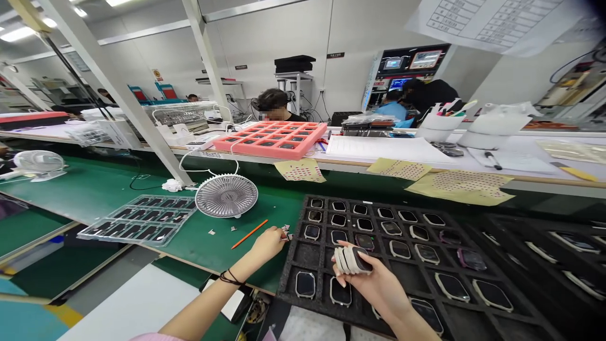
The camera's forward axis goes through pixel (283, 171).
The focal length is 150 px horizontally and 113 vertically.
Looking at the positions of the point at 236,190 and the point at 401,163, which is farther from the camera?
the point at 236,190

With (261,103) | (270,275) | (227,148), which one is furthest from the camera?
(261,103)

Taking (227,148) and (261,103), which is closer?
(227,148)

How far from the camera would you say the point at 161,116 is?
0.68 metres

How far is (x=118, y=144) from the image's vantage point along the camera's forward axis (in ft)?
1.80

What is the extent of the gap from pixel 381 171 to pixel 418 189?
0.13 meters

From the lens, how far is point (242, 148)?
469 millimetres

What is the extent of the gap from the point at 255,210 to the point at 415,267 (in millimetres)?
459

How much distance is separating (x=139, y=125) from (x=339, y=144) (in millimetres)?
666

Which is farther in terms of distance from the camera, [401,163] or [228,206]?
[228,206]

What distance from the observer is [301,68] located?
6.803 feet

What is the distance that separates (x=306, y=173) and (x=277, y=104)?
789 mm

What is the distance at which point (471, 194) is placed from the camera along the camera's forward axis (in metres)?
0.37

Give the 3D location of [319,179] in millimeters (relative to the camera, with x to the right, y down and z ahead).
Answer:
(117, 34, 496)

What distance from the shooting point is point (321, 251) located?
1.198ft

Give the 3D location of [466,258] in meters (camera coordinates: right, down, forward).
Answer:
(0.417, 0.263, 0.342)

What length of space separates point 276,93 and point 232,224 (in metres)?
1.05

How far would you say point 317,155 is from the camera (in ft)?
1.44

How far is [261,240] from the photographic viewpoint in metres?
0.36

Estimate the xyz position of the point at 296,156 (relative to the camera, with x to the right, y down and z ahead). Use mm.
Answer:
(34, -55, 407)

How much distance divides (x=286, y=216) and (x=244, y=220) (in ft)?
0.46

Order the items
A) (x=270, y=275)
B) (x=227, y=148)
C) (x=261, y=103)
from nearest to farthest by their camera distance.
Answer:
(x=270, y=275) < (x=227, y=148) < (x=261, y=103)

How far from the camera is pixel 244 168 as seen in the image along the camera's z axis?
1.14 meters
